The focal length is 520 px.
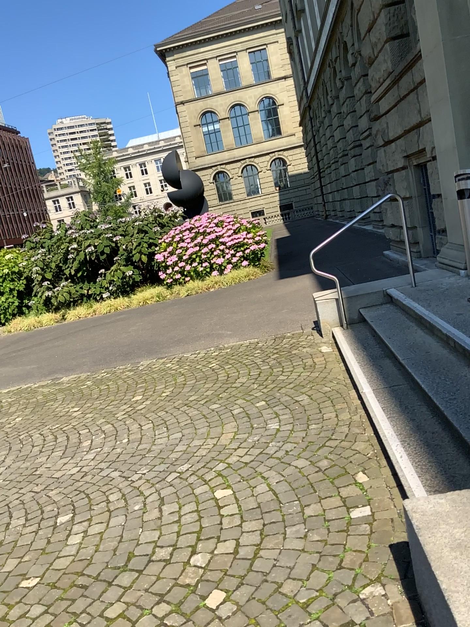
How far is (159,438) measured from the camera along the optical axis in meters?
3.92

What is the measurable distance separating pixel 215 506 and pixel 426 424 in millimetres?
1300

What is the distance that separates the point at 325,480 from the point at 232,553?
2.34ft

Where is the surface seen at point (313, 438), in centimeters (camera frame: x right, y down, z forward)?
(52, 86, 342)

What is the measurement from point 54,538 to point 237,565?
1.13 m

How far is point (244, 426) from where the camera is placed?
12.7 feet

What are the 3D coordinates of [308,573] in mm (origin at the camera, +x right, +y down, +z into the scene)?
(310, 1106, 2168)

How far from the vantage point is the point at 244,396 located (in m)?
4.48

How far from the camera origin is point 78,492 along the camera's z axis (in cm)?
330

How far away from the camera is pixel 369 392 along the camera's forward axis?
3811 millimetres

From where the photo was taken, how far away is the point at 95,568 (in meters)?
2.52

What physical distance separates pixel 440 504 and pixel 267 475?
1455 mm

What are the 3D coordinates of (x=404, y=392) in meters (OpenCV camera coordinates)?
(1.16, 0.58, 3.57)

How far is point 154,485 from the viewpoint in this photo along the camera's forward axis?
322cm

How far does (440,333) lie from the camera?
4.00 m

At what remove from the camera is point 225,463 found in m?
3.35
